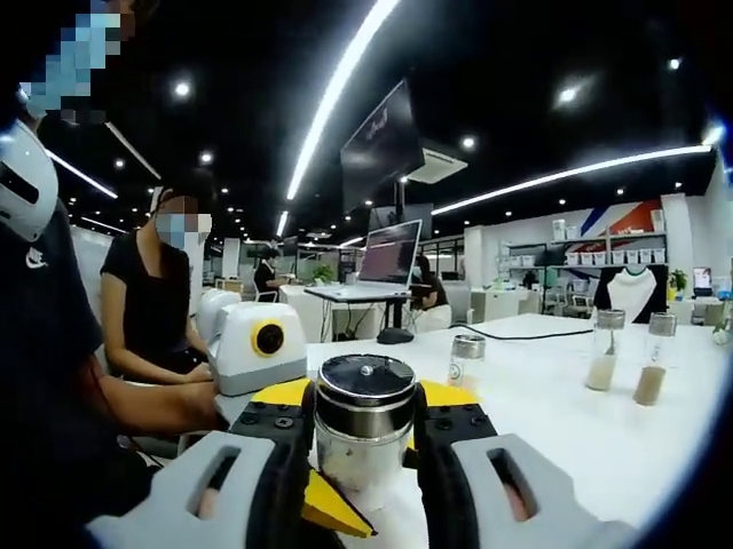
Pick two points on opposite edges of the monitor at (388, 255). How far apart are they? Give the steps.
Actual span ≈ 21.6 cm
Edge pixels: (383, 282), (396, 225)
Span in the image = √((396 - 383)² + (282 - 225)²) = 58 px
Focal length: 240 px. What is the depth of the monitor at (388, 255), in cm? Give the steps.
Distance from the camera = focal length · actual span / span in the image = 240 · 21.6 / 58 = 89.4 cm
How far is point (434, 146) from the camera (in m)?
2.676
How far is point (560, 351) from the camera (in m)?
0.403
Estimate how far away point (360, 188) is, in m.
0.976
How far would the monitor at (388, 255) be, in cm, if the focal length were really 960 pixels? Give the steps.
Distance from the camera = focal length · actual span / span in the image = 960 · 21.6 / 58 = 357.5 cm
